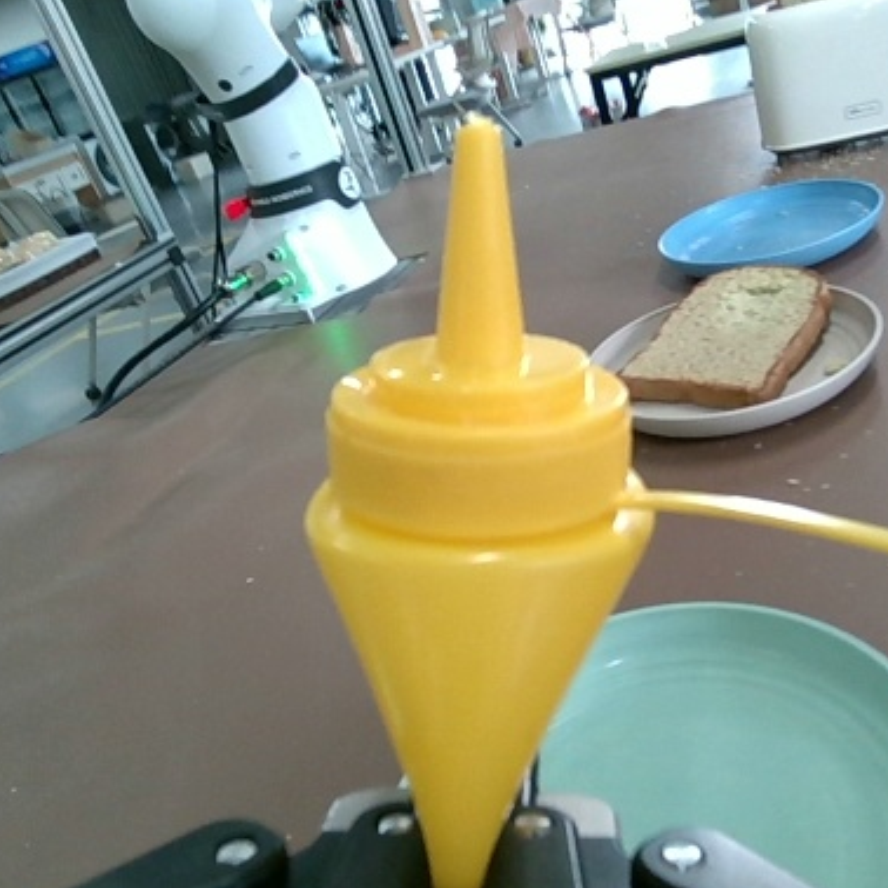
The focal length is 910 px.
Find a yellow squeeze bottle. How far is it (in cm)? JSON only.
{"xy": [478, 541], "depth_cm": 10.0}
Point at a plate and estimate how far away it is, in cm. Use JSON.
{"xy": [759, 724], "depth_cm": 34.4}
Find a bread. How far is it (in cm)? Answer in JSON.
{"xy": [748, 325], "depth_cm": 61.6}
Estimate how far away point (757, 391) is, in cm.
55.2
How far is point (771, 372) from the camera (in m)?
0.561
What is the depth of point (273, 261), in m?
1.035
